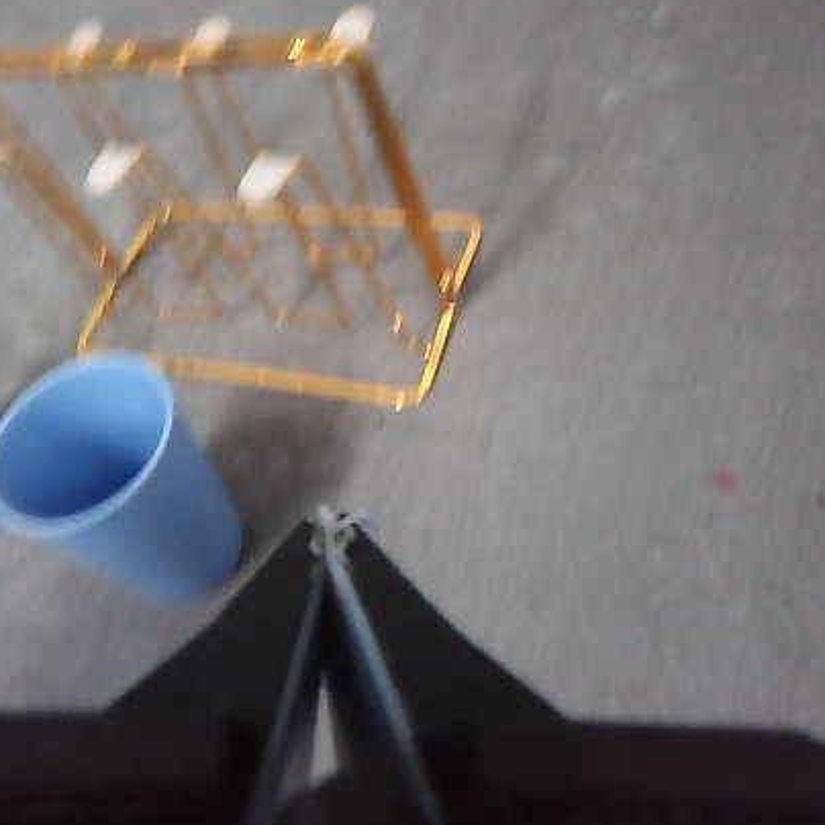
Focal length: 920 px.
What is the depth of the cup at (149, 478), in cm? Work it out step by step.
True span: about 11.4 cm
Edge pixels: (6, 412), (238, 519)
Span in the image = sqrt((238 - 6)^2 + (519 - 412)^2) = 255 px
Distance from the camera = focal length * true span / span in the image = 920 * 11.4 / 255 = 41.1 cm
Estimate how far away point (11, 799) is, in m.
0.052
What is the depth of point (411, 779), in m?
0.075
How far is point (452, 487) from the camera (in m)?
0.422
